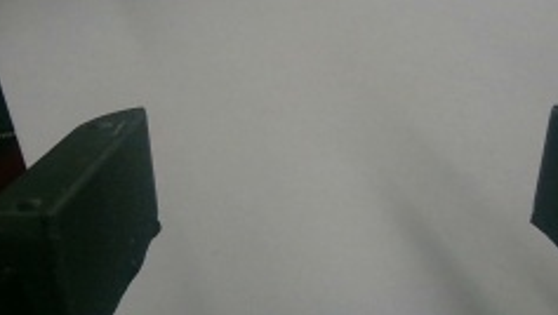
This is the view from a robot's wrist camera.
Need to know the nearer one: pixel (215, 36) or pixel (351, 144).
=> Pixel (351, 144).
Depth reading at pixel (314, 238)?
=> ~0.178 meters.
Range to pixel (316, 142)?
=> ~0.196 meters.
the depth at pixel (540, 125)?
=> ~0.169 meters.
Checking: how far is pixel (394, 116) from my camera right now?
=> ~0.190 meters.
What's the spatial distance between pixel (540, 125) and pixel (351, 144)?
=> ~0.066 meters.
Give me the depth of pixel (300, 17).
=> ~0.231 meters.
